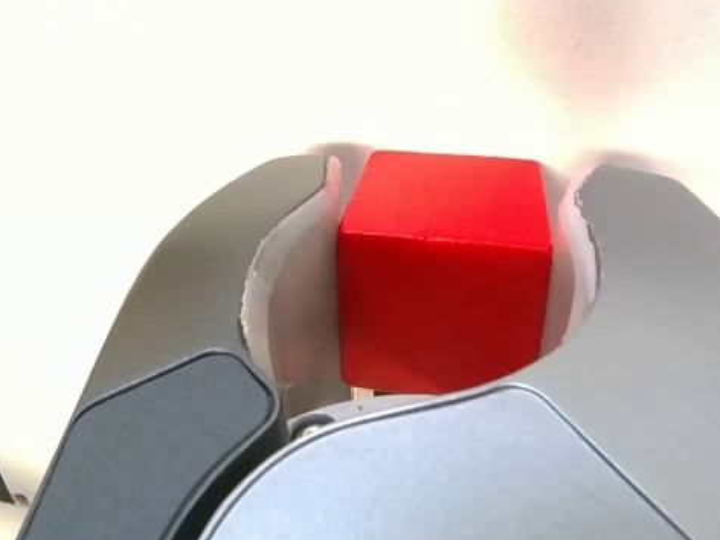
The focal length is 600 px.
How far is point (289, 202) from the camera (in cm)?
10.2
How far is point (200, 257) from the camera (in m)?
0.091
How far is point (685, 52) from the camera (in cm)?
12.2
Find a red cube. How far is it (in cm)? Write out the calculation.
Position in the image: (446, 238)
Edges: (338, 269), (548, 279)
Size in pixels = sqrt((548 - 338)^2 + (279 - 269)^2) = 210 px
Actual size: about 3.9 cm
Depth = focal length * actual size / size in pixels = 600 * 3.9 / 210 = 11.1 cm
